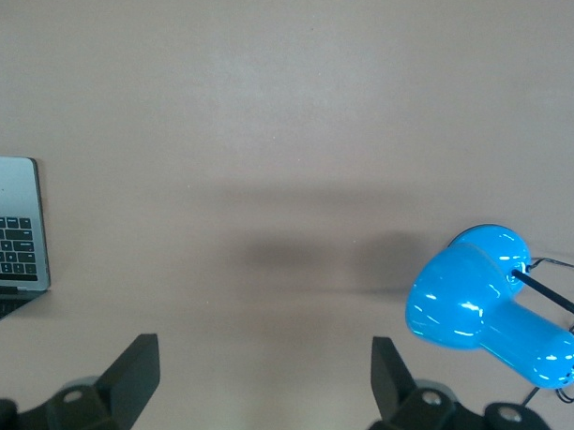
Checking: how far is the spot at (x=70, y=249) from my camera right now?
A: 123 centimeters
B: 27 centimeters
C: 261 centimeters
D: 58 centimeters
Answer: D: 58 centimeters
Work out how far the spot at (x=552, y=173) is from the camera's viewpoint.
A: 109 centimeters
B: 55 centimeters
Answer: B: 55 centimeters
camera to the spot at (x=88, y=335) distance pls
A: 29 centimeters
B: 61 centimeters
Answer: B: 61 centimeters
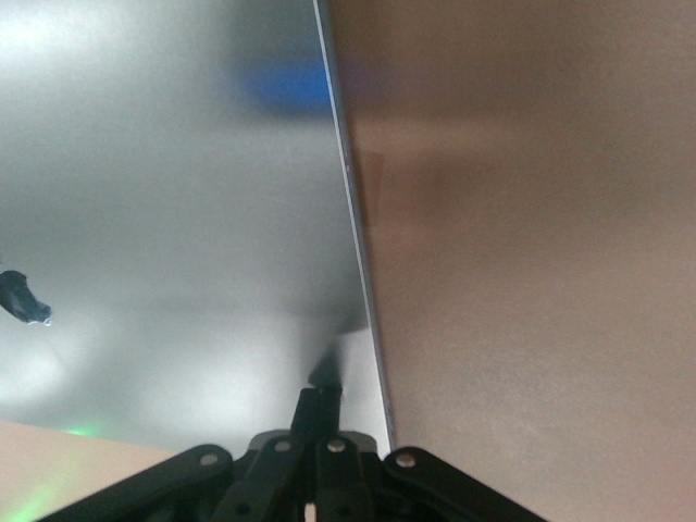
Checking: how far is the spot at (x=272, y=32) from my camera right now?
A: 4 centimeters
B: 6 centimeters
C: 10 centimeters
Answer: C: 10 centimeters
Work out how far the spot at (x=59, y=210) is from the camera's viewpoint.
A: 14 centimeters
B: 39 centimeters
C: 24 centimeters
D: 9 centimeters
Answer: A: 14 centimeters
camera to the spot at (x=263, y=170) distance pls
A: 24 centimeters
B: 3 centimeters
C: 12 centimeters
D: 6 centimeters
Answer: C: 12 centimeters
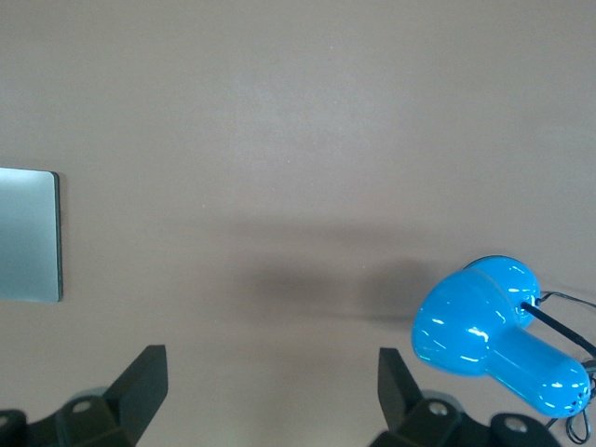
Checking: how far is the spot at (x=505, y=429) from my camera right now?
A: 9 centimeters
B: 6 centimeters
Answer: A: 9 centimeters
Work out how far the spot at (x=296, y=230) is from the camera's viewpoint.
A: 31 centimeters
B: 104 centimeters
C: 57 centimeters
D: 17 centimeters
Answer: C: 57 centimeters
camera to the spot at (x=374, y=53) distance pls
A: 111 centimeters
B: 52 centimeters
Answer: B: 52 centimeters
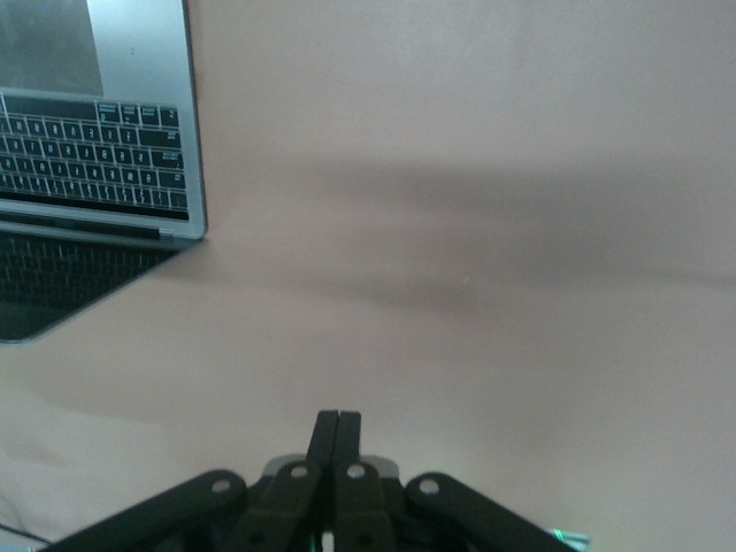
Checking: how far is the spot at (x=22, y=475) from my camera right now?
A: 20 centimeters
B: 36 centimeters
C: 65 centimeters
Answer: C: 65 centimeters
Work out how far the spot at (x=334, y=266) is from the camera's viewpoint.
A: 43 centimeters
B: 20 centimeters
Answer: A: 43 centimeters
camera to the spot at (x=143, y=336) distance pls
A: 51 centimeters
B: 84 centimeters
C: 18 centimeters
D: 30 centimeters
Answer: A: 51 centimeters
